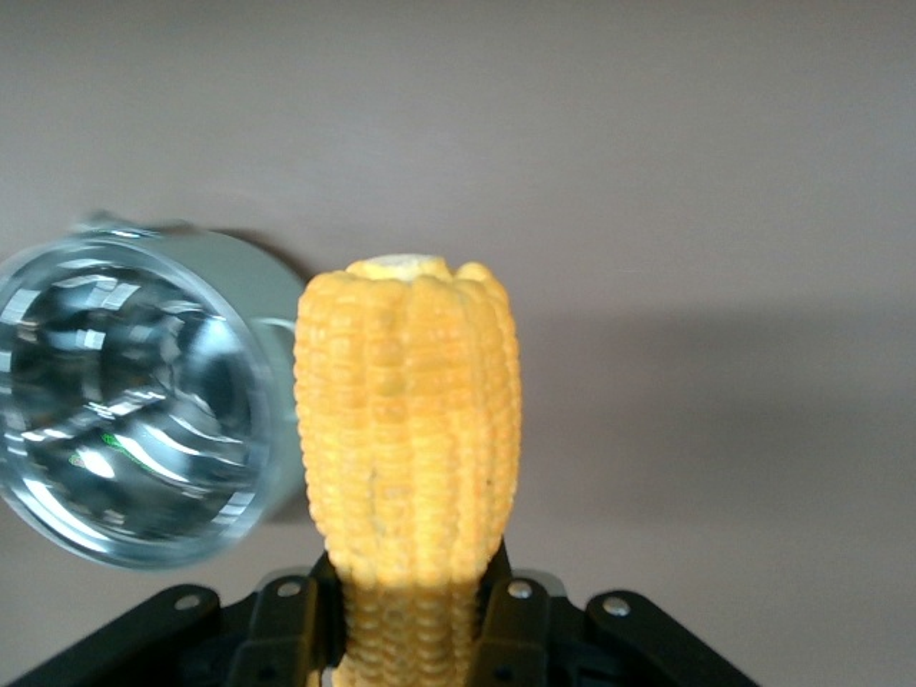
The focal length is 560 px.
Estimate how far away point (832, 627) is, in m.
0.46
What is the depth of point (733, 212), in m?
0.41
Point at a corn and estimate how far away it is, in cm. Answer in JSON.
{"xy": [408, 387], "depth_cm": 10.8}
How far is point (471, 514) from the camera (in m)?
0.12
